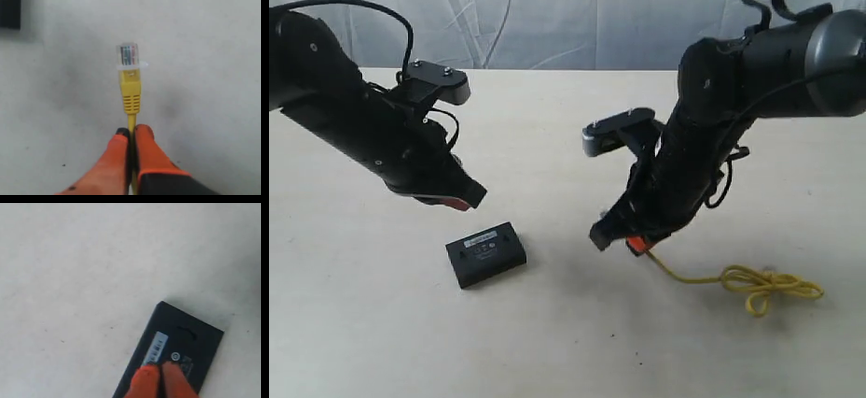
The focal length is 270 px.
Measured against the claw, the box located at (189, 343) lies right.
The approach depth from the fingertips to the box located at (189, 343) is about 71 mm.
